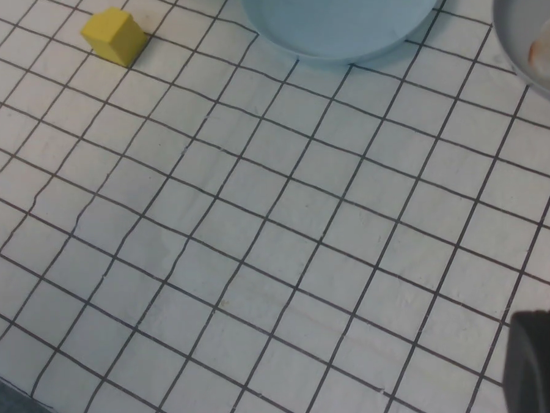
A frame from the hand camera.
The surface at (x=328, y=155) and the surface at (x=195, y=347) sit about 18 cm from each other.
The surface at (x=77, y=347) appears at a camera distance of 44 cm.
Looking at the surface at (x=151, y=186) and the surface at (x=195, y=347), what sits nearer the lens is the surface at (x=195, y=347).
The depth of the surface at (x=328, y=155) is 46 cm.
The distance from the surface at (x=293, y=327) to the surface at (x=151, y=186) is 18 cm.
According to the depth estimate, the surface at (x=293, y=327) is 41 cm from the camera.
